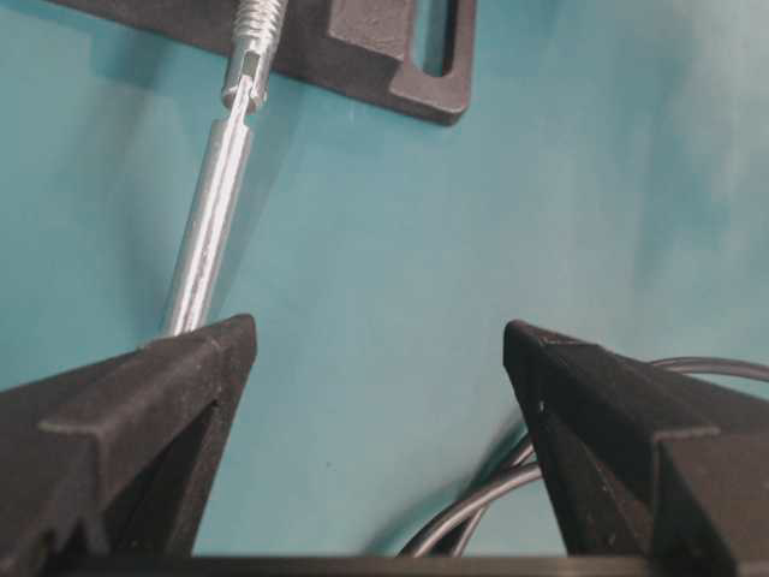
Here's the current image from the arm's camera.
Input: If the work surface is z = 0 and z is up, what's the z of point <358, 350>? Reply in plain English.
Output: Its height is 0.0 inches.
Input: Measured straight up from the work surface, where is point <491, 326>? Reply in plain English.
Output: It's 0.0 inches up.
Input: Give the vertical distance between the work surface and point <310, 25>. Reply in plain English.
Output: It's 1.0 inches up.
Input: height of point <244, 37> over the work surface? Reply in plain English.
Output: Its height is 1.6 inches.
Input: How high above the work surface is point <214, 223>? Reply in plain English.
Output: Its height is 1.1 inches.
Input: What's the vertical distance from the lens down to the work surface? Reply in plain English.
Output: It's 8.3 inches up.
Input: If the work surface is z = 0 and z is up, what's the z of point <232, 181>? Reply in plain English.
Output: Its height is 1.2 inches.
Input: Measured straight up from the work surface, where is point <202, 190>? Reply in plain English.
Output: It's 1.1 inches up.
